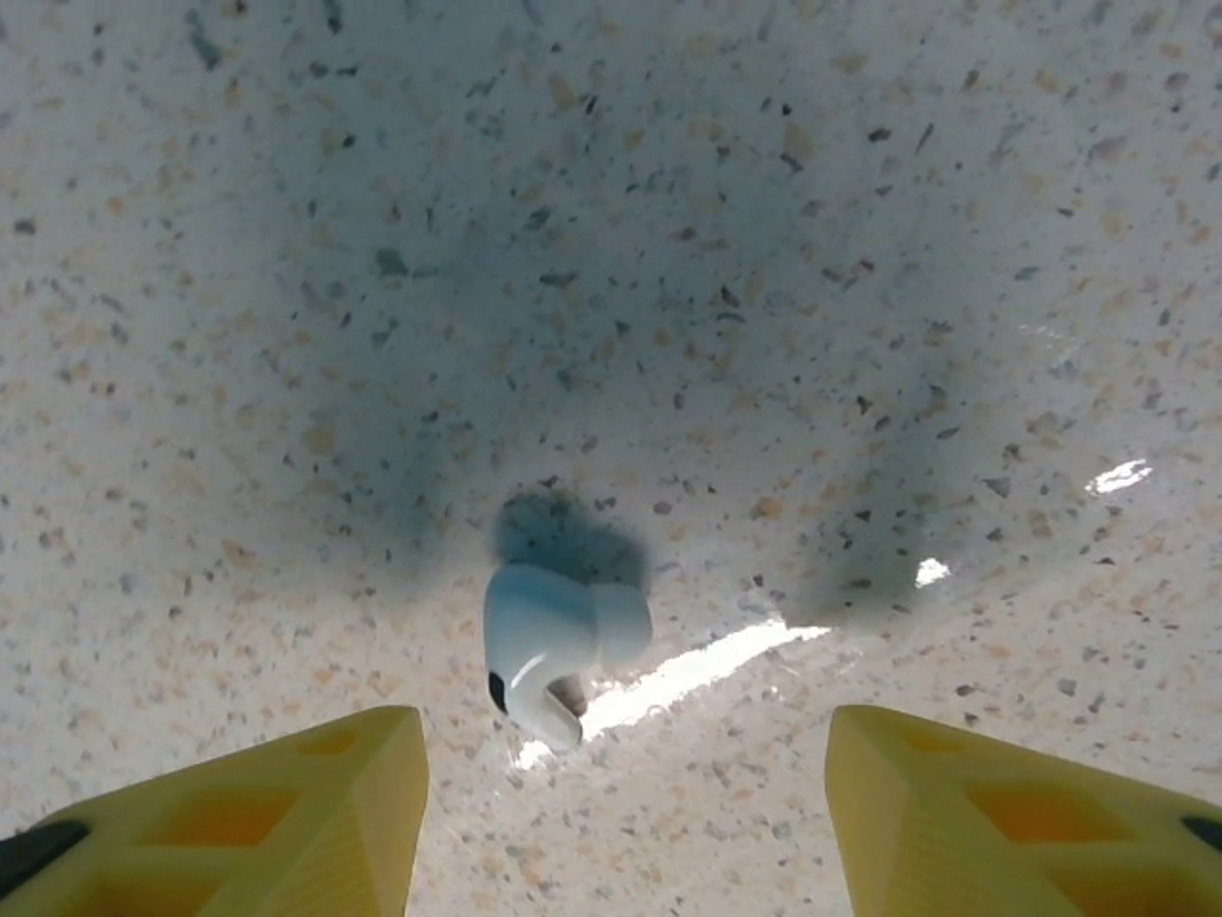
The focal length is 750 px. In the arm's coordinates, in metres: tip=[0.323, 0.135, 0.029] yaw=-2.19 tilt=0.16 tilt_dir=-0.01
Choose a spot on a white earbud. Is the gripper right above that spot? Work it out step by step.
White earbud: pixel (554, 625)
Going straight down, the gripper lands at: (635, 654)
Offset right in the image ~ -0.010 m
Offset up in the image ~ 0.012 m
Image right, in the arm's axes = (cos(yaw), sin(yaw)) = (cos(-2.19), sin(-2.19)) = (-0.580, -0.814)
Image up, in the arm's axes = (-sin(yaw), cos(yaw)) = (0.814, -0.580)
Move = offset right * image right + offset up * image up = -0.010 * (-0.580, -0.814) + 0.012 * (0.814, -0.580) = (0.016, 0.001) m
New position = tip + move = (0.323, 0.135) + (0.016, 0.001) = (0.339, 0.136) m
Length of the move = sqrt(0.016**2 + 0.001**2) = 0.016 m
Lined up (within 0.02 m)? 0.016 < 0.02, so yes
